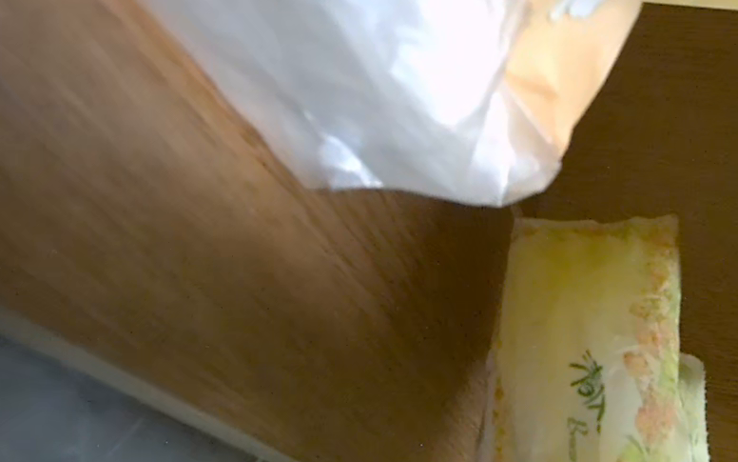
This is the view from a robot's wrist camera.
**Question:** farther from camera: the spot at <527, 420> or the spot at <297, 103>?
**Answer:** The more distant is the spot at <527, 420>.

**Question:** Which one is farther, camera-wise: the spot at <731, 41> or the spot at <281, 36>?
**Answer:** The spot at <731, 41> lies farther out.

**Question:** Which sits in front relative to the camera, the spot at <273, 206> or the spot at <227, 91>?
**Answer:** The spot at <227, 91> is closest.

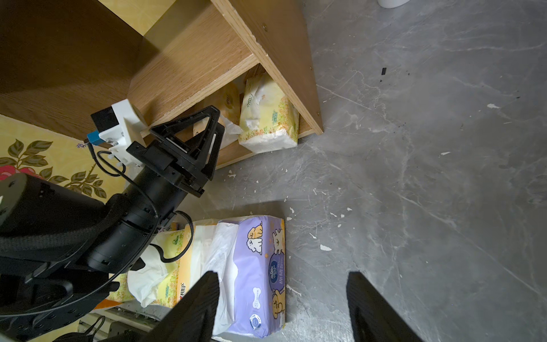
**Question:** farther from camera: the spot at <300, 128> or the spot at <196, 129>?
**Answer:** The more distant is the spot at <300, 128>.

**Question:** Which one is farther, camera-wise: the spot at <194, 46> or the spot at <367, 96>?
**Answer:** The spot at <367, 96> lies farther out.

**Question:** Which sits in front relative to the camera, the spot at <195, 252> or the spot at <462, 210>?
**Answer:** The spot at <462, 210> is closest.

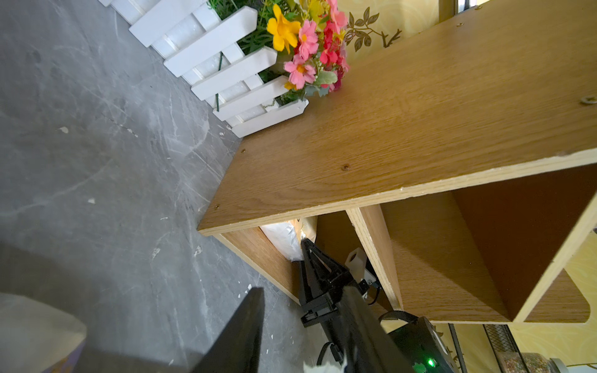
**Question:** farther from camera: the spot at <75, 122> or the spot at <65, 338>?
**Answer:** The more distant is the spot at <75, 122>.

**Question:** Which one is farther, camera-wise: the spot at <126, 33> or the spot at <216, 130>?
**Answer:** The spot at <216, 130> lies farther out.

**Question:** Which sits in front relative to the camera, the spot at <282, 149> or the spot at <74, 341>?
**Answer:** The spot at <74, 341> is closest.

